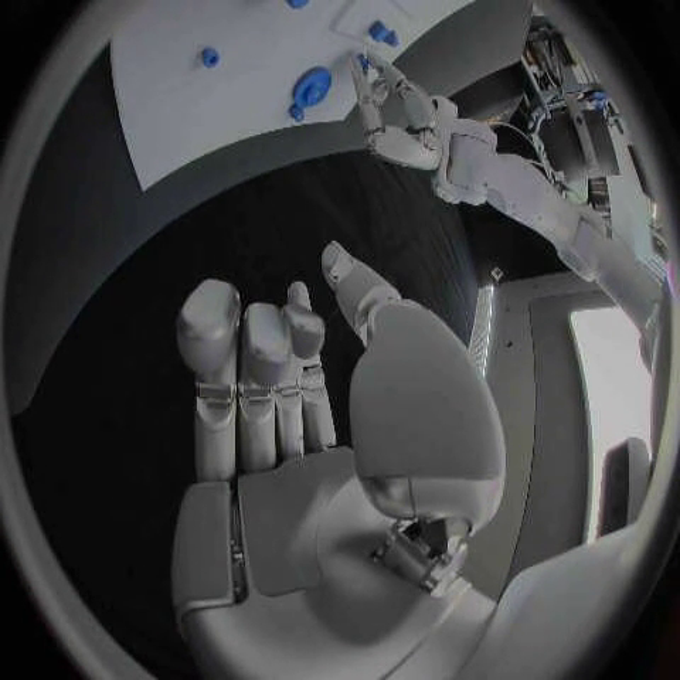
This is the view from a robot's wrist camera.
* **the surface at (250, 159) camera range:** 26.7cm
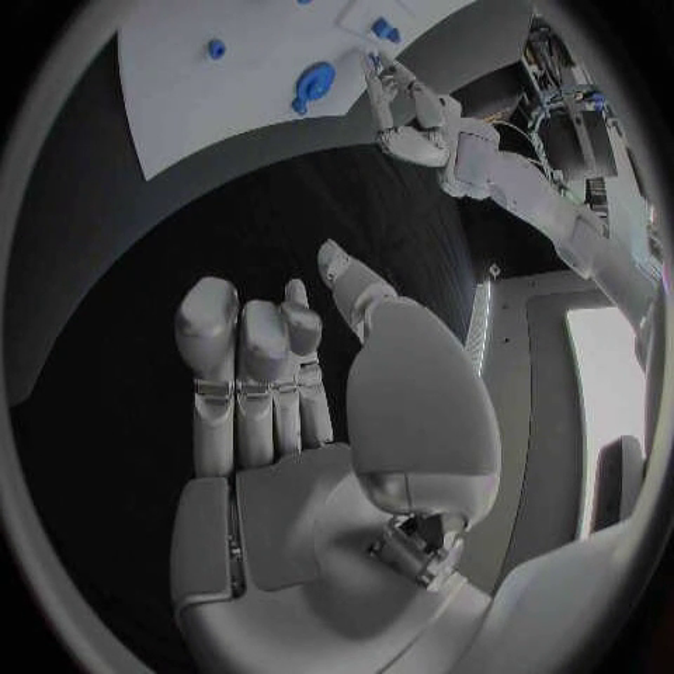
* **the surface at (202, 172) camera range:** 21.7cm
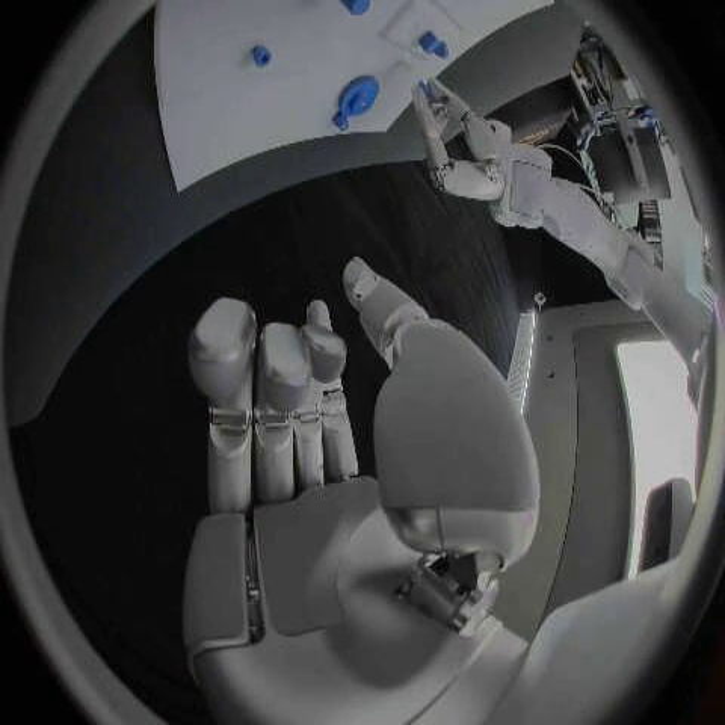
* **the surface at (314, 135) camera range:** 23.8cm
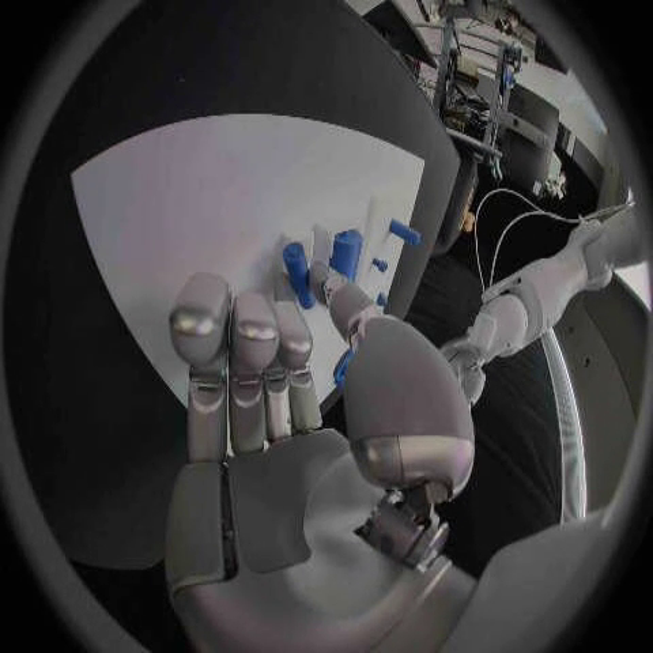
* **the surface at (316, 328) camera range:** 21.7cm
